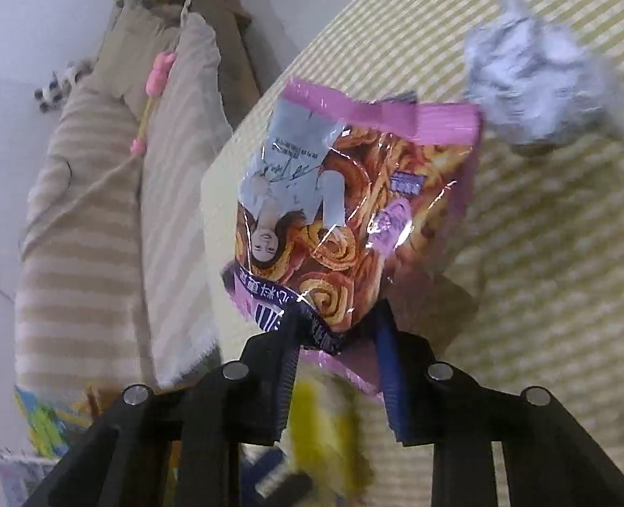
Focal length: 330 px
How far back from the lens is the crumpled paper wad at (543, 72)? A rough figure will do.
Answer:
4 inches
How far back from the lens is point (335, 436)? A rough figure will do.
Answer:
8 inches
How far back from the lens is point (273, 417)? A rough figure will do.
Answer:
3 inches
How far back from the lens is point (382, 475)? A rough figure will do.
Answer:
8 inches
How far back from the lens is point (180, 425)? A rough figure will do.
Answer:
3 inches
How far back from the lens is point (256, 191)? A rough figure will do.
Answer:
5 inches
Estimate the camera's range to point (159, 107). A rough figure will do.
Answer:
43 inches
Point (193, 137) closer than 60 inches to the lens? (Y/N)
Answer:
Y
